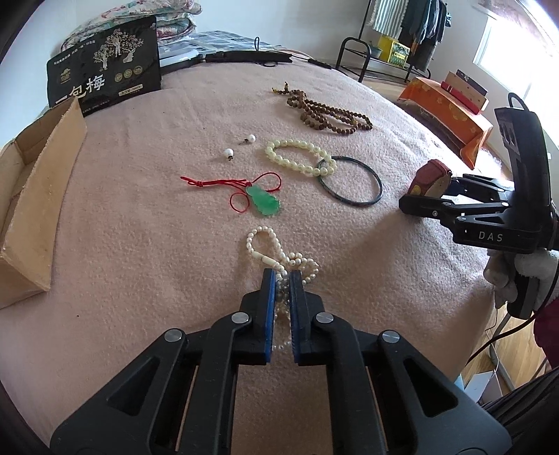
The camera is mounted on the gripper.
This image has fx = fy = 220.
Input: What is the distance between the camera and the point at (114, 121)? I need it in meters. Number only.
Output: 0.220
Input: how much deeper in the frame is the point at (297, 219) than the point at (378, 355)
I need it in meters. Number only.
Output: 0.101
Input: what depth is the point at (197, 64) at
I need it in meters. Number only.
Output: 0.380
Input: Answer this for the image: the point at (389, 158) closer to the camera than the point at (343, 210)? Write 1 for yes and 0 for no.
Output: 0
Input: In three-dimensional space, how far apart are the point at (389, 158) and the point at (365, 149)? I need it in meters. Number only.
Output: 0.033
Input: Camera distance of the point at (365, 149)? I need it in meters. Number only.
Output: 0.237
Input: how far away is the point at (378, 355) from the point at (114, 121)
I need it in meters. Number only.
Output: 0.373
